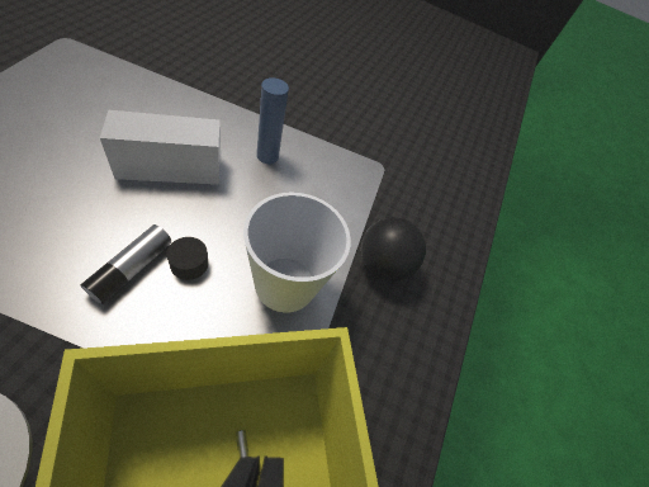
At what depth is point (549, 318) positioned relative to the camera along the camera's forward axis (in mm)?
1327

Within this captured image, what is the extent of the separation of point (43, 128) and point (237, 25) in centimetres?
30.2

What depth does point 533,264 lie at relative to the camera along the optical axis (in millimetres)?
1456

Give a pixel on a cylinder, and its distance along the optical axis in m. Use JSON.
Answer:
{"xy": [271, 119], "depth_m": 0.351}

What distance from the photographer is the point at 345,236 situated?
10.63 inches

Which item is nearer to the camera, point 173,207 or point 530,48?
point 173,207

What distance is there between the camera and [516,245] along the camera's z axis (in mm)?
1495

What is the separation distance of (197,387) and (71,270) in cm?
13.8

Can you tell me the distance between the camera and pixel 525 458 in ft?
3.426

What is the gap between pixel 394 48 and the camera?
0.592m

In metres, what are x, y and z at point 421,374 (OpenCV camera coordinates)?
(0.079, 0.107, 0.304)

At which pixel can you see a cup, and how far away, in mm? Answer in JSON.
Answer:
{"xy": [294, 247], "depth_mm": 323}

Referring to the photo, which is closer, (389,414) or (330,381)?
(330,381)

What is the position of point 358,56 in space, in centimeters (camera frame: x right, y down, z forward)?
(5.0, -27.8, 55.6)

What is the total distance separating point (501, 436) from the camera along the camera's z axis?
106.3 cm

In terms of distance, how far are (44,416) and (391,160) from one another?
0.388 m

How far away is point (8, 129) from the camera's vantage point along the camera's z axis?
0.354m

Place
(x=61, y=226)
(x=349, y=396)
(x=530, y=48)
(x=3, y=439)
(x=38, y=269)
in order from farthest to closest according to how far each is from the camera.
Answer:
(x=530, y=48), (x=61, y=226), (x=38, y=269), (x=3, y=439), (x=349, y=396)

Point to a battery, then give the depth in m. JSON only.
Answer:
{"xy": [126, 264], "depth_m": 0.283}

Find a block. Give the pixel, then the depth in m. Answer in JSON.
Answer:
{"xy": [162, 147], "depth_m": 0.323}

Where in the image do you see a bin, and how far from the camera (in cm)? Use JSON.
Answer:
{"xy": [202, 410], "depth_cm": 25.5}

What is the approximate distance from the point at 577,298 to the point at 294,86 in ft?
4.634

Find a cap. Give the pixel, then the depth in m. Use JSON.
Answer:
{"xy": [188, 258], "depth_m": 0.299}
